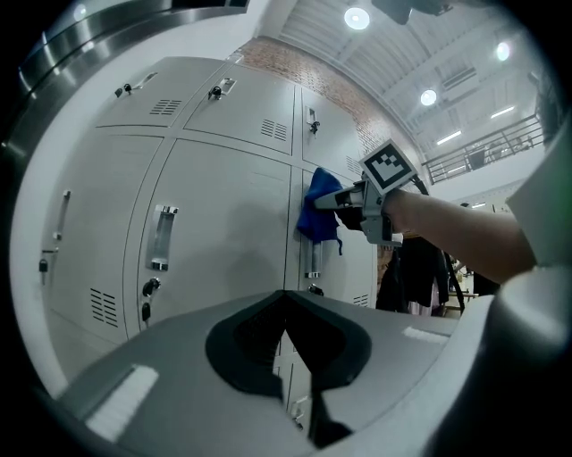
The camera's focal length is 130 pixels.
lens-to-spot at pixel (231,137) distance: 10.1 in
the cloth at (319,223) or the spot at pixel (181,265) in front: The spot at pixel (181,265)
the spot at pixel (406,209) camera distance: 6.5 in
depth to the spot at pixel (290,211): 11.0 in
